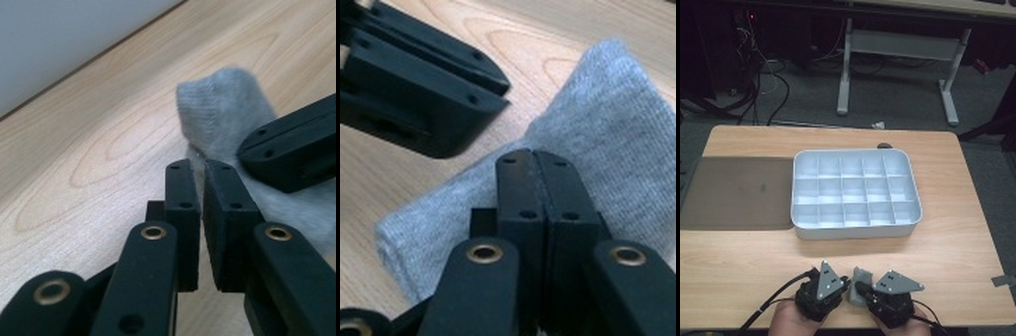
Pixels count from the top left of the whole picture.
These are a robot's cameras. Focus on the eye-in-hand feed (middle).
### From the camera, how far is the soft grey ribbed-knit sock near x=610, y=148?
Roughly 8.5 centimetres.

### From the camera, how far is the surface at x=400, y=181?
Roughly 14.2 centimetres.

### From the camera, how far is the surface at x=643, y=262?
Roughly 6.7 centimetres.

